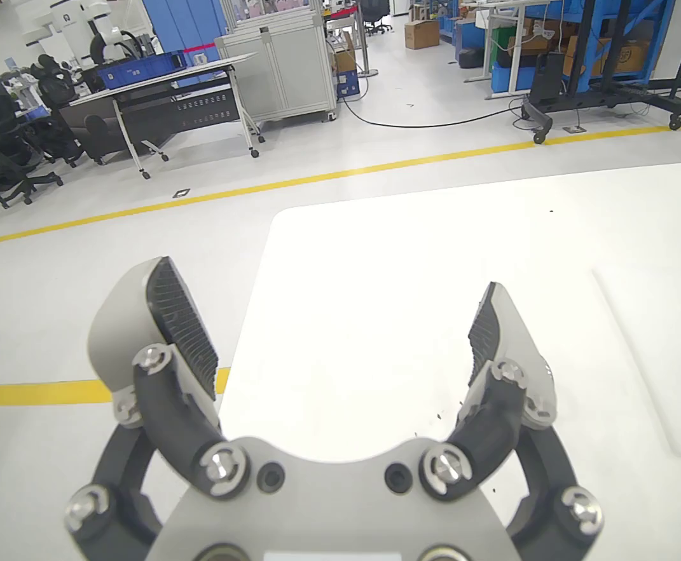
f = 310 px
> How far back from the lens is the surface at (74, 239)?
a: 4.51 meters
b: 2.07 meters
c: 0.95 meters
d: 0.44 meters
b
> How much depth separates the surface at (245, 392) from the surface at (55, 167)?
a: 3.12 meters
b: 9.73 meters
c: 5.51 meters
a
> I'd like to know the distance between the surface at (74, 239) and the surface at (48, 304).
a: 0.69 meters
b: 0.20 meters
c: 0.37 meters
a
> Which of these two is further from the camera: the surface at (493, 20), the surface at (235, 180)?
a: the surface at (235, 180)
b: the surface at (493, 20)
b
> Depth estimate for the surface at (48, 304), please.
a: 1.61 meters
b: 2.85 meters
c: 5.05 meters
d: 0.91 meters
a
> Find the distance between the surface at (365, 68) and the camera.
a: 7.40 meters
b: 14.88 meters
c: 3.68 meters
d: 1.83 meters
c
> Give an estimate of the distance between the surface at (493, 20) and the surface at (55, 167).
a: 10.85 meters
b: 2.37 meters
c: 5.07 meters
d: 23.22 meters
c
